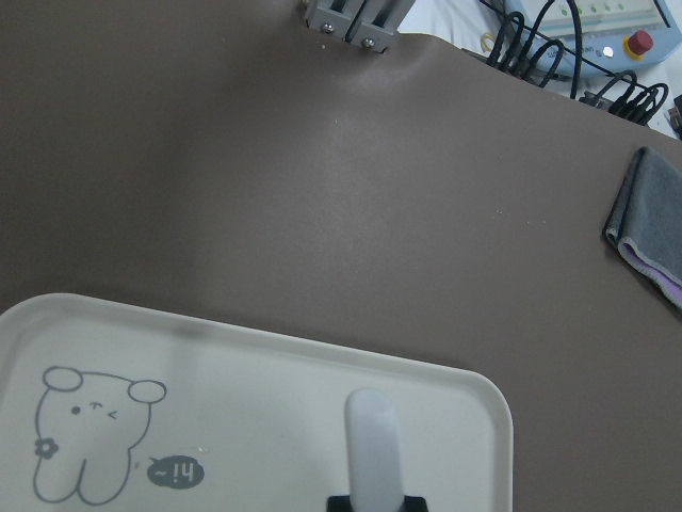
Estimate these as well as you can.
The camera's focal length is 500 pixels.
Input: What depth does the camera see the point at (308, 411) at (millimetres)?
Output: 289 millimetres, roughly.
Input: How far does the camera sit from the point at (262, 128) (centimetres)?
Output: Looks like 33.2 centimetres.
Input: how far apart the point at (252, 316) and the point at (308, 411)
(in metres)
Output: Approximately 0.065 metres.
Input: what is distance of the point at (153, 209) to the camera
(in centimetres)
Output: Somewhere near 29.2 centimetres.
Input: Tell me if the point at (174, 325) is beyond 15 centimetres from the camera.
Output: yes
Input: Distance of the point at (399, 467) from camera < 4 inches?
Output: no
